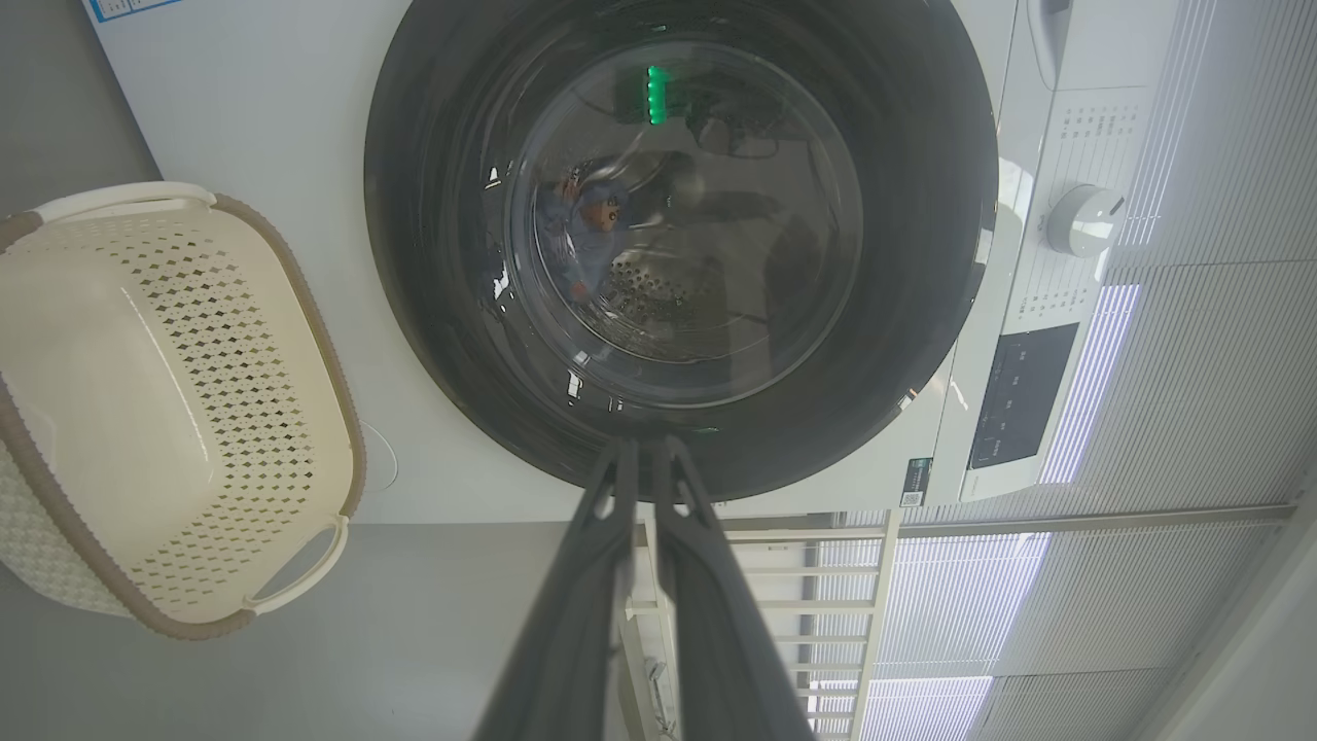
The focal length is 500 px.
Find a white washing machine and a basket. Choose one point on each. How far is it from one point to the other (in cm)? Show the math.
White washing machine: at (655, 217), depth ~ 44.3 cm
Basket: at (185, 466), depth ~ 45.1 cm
Difference in the image plane ~ 48.9 cm
Depth difference = 45.1 - 44.3 = 0.8 cm
Distance = sqrt(difference in the image plane**2 + depth difference**2) = sqrt(48.9**2 + 0.8**2) = 48.9 cm
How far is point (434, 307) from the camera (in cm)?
41.9
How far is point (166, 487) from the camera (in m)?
0.431
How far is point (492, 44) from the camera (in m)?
0.334
